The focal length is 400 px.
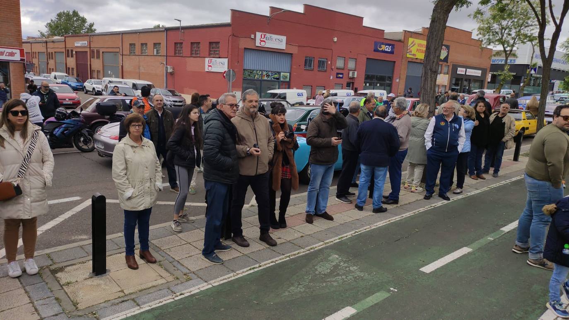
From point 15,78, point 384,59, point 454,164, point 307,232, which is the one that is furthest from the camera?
point 384,59

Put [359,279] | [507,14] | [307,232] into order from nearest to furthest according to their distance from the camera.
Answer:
1. [359,279]
2. [307,232]
3. [507,14]

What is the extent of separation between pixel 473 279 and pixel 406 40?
1622 inches

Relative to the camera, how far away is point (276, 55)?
32.4 meters

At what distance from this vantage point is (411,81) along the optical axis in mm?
43969

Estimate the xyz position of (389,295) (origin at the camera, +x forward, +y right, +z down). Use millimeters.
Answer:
(4113, 1094, 1407)

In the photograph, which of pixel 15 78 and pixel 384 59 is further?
pixel 384 59

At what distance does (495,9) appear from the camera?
15438mm

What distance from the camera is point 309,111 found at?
10.9 metres

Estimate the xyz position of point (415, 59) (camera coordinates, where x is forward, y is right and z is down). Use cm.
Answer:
(4341, 1440, -1095)

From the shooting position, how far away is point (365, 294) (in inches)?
163

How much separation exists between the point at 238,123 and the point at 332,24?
32.8m

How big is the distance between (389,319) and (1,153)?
399 cm

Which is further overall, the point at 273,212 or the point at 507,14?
the point at 507,14

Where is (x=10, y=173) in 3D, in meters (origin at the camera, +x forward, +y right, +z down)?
(3.85, -2.66, 0.13)

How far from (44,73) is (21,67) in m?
47.3

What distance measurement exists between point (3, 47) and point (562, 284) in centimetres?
2181

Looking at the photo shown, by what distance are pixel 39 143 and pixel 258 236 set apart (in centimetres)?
291

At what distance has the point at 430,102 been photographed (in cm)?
916

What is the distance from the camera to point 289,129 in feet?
18.4

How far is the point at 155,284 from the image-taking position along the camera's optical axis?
4172 millimetres

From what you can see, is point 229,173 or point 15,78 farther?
point 15,78

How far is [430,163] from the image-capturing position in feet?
25.1
